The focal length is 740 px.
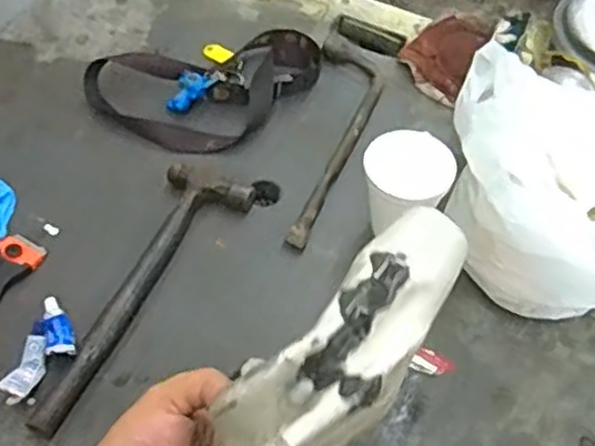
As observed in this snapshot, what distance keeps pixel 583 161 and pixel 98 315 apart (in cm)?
43.3

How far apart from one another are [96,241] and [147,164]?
10.8 centimetres

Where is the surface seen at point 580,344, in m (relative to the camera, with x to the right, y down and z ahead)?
(0.247, 0.107, 0.649)

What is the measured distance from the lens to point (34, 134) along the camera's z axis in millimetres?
772

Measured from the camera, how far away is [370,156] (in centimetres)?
65.7

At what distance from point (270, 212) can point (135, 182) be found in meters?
0.137

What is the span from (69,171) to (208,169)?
14.2cm

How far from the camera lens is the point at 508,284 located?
0.637 metres

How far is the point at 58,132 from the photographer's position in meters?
0.771

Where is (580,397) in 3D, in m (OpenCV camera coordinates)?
(0.235, 0.146, 0.616)

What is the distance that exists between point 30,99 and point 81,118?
68 mm

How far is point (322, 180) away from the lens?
750 millimetres

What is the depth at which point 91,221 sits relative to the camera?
0.705 meters

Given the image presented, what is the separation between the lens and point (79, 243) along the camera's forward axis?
2.259 ft

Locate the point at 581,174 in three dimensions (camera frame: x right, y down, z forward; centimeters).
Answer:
(23.3, -3.9, 61.4)

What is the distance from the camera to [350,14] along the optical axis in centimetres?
91.7

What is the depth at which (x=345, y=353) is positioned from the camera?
32.3 centimetres
